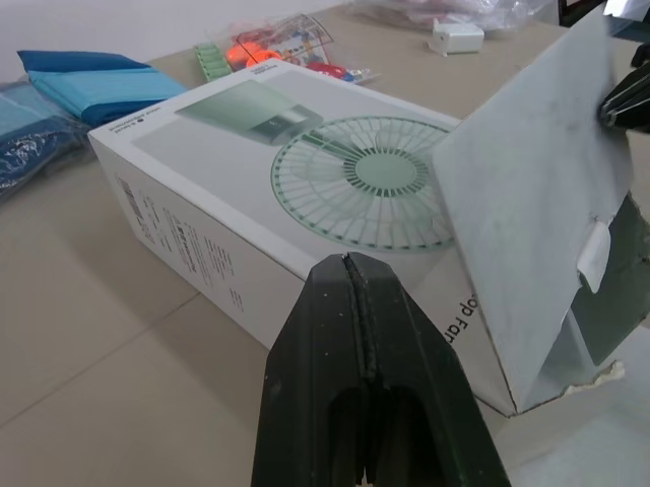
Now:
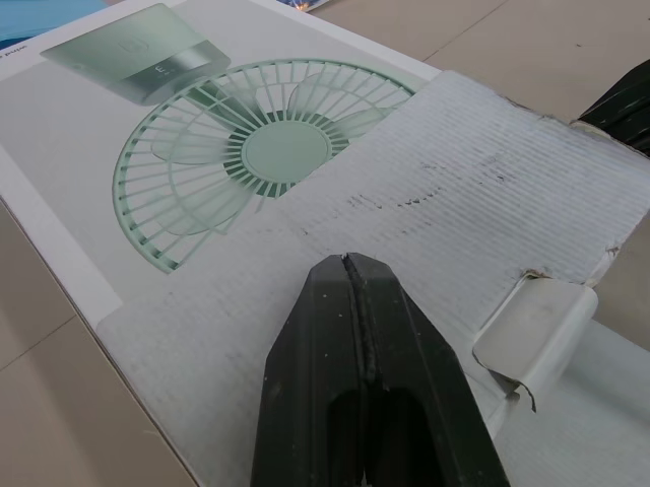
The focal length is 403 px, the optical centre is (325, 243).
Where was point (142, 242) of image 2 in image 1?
[312, 226]
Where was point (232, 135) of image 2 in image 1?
[344, 163]
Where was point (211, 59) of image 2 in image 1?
[308, 116]
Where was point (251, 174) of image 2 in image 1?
[367, 184]
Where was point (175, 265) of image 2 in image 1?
[339, 237]
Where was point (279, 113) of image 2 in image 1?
[372, 149]
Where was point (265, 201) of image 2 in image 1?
[383, 199]
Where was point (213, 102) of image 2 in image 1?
[323, 143]
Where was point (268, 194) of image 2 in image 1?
[384, 195]
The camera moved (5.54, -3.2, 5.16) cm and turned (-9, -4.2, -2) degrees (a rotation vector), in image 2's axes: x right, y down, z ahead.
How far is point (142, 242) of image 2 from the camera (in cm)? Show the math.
Match in image 1: (312, 226)
Lens distortion: small
Without the rotation = (312, 226) rotated by (9, 4.2, 2) degrees = (343, 162)
Disparity in x = 343 − 142 = 201 px
Pixels from centre = 343 − 325 = 18 px
Depth = (focal length × move right − pixels from centre × move ahead) / disparity = (403 × 5.54 − 18 × 5.16) / 201 = (2232.62 − 92.88) / 201 = 2139.74 / 201 = 10.6 cm
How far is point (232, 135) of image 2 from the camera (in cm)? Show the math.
Match in image 1: (344, 163)
Lens distortion: small
Without the rotation = (344, 163) rotated by (9, 4.2, 2) degrees = (379, 95)
Disparity in x = 379 − 232 = 147 px
Pixels from centre = 379 − 325 = 54 px
Depth = (focal length × move right − pixels from centre × move ahead) / disparity = (403 × 5.54 − 54 × 5.16) / 147 = (2232.62 − 278.64) / 147 = 1953.98 / 147 = 13.3 cm
